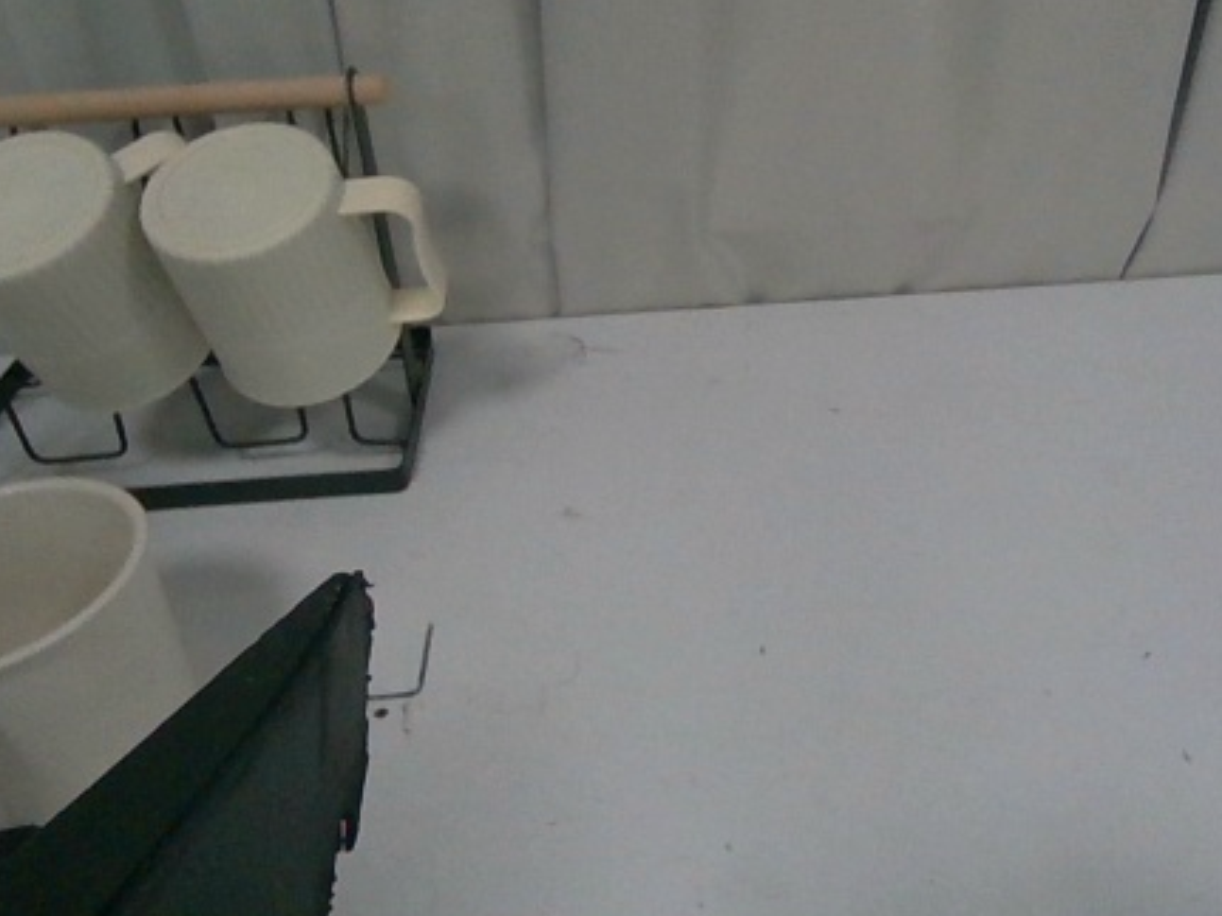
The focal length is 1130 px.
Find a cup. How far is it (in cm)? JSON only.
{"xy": [259, 233], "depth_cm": 42.3}
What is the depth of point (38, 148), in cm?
44.1
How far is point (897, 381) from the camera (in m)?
0.596
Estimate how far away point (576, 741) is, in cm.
40.4
